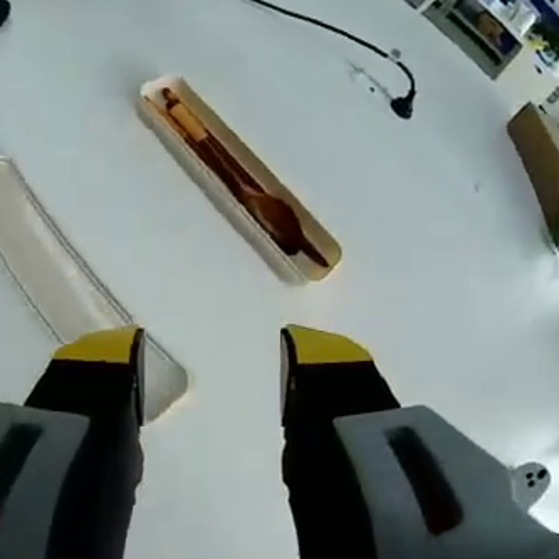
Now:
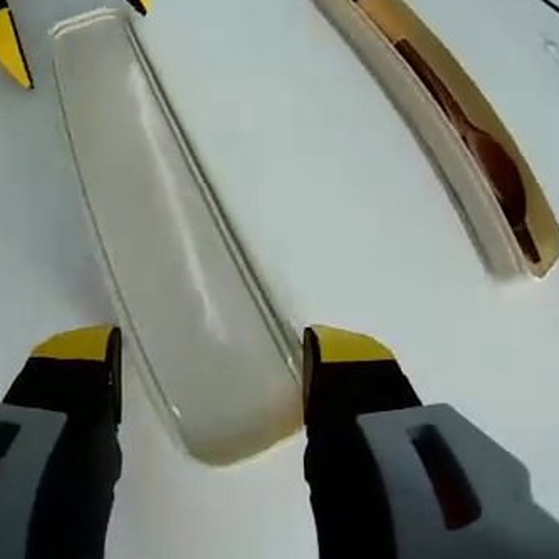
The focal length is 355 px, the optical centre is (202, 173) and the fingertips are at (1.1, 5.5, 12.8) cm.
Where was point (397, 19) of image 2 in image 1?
[200, 120]
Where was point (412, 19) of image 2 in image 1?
[212, 116]
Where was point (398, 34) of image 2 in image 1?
[201, 133]
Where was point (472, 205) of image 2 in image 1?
[260, 247]
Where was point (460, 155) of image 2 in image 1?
[244, 218]
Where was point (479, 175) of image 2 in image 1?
[258, 228]
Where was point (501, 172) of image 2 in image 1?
[279, 218]
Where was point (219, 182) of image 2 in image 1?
[98, 271]
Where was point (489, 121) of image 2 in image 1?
[272, 184]
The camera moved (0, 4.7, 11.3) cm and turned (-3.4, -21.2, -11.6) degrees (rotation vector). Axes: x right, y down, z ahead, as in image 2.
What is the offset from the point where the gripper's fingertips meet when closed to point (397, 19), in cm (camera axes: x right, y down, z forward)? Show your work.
Same point in image 1: (200, 120)
Lens distortion: too large to triangulate
Estimated depth ≈ 20.2 cm
Right of the camera ≈ 13.5 cm
Down from the camera ≈ -10.6 cm
From the fingertips = (right, down, depth) - fingertips = (13.5, -10.6, 20.2) - (1.1, 5.5, 12.8) = (12.4, -16.1, 7.4) cm
Between the fingers? no
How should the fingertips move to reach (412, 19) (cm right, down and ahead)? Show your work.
Same point in image 1: (212, 116)
Lens distortion: too large to triangulate
Estimated depth ≈ 19.3 cm
Right of the camera ≈ 14.2 cm
Down from the camera ≈ -10.4 cm
From the fingertips = (right, down, depth) - fingertips = (14.2, -10.4, 19.3) - (1.1, 5.5, 12.8) = (13.1, -15.9, 6.5) cm
Between the fingers? no
